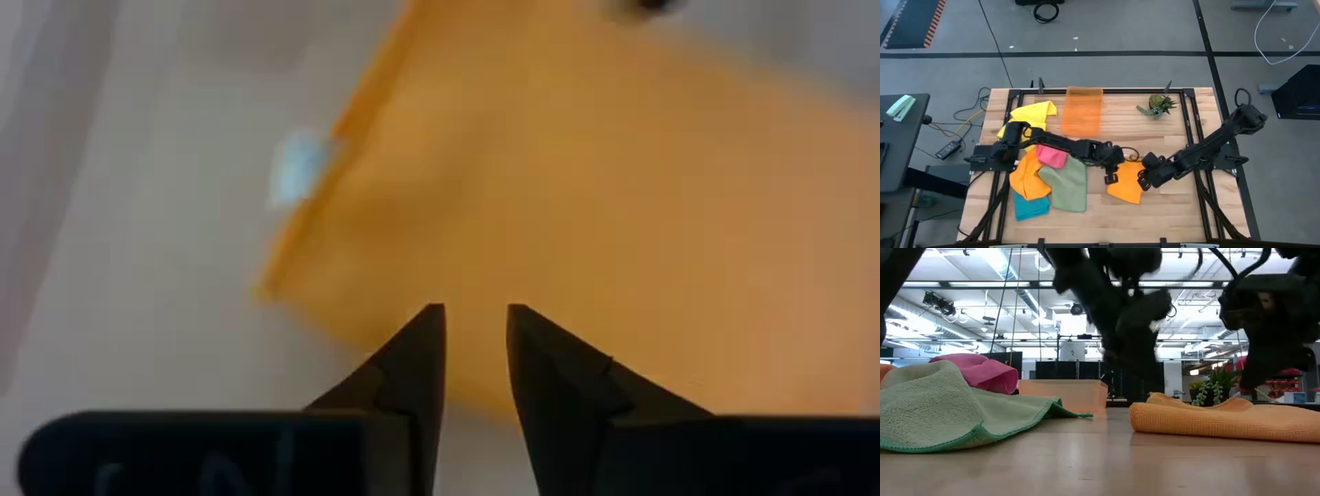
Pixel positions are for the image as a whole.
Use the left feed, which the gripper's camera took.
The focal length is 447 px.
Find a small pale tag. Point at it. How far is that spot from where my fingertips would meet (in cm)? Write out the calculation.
Where the fingertips would meet: at (485, 330), depth ≈ 11.0 cm
Small pale tag: at (295, 168), depth ≈ 15.0 cm
Ahead = object depth − fingertip depth = 15.0 − 11.0 = 4.0 cm
Right of the fingertips ≈ -6.0 cm
Down from the fingertips ≈ -4.7 cm
Straight-line distance = √(ahead² + right² + down²) = √(4.0² + (-6.0)² + (-4.7)²) = 8.6 cm
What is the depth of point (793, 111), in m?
0.171
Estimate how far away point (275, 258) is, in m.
0.143
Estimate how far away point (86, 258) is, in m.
0.138
